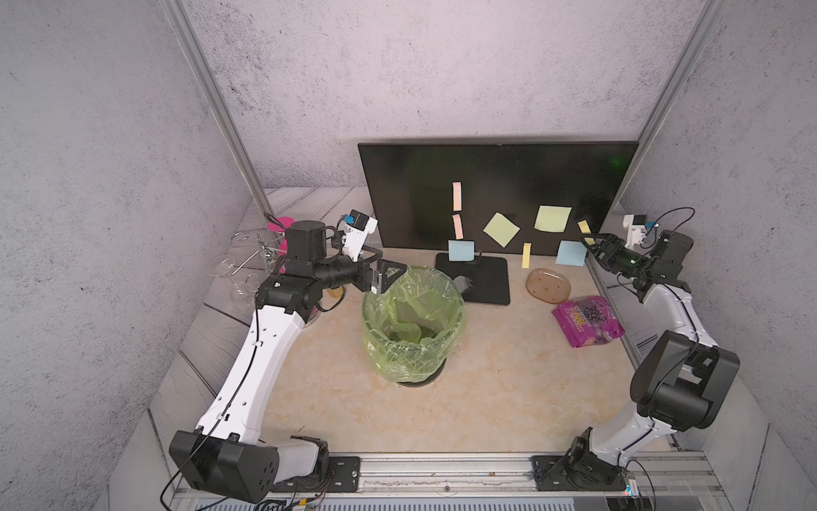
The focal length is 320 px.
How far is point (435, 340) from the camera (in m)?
0.675
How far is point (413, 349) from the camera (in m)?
0.666
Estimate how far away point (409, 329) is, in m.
0.937
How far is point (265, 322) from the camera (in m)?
0.467
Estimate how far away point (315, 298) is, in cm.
52.7
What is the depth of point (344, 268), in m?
0.599
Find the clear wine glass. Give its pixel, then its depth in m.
(224, 265), 0.803 m
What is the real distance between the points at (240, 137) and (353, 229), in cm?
61.7
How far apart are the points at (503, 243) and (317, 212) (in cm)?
67.1
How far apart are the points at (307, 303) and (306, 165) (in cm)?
66.6
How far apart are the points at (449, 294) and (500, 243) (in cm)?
23.3
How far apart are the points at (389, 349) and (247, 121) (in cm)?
76.2
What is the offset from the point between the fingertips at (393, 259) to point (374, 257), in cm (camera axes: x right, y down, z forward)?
-4.6, -0.5, 2.5
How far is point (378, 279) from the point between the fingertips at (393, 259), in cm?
10.5
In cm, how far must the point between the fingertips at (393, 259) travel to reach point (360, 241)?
10.8
